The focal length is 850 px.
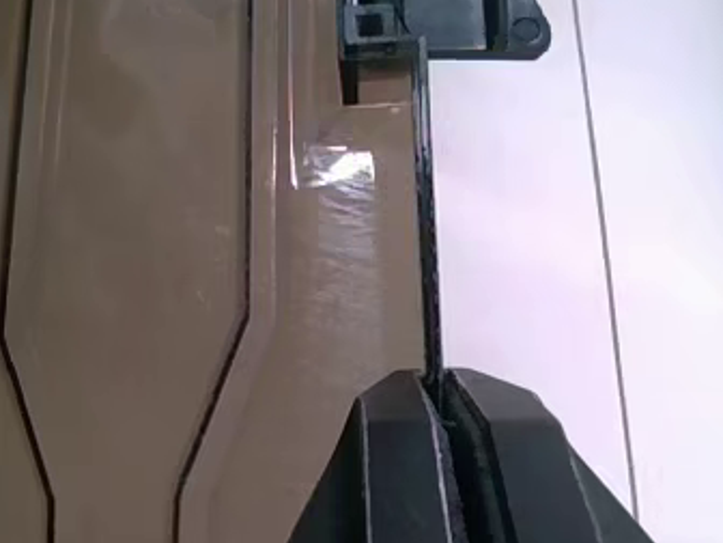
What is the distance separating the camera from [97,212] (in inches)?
5.13

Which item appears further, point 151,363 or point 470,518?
point 151,363

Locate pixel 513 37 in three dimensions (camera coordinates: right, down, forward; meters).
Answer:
(0.023, -0.036, 0.137)

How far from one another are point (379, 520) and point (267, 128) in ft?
0.277

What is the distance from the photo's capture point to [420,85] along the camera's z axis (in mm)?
136

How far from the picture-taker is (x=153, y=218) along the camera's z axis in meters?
0.130

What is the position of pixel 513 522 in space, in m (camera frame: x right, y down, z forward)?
(0.012, 0.019, 0.065)

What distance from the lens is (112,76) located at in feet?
0.455

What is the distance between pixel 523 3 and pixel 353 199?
0.136 ft

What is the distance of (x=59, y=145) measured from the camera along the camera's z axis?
134 millimetres

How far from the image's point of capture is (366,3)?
0.447 ft

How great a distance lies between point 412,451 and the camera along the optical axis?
73mm

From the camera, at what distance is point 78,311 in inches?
4.93

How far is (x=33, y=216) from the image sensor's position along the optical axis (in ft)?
0.427

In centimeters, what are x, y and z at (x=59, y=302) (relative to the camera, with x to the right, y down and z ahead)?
(-4.6, 0.5, 12.6)

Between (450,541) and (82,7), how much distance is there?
11.5cm

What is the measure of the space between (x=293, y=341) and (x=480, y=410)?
5.2cm

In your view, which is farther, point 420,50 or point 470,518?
point 420,50

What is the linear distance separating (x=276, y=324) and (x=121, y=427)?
2.7 centimetres
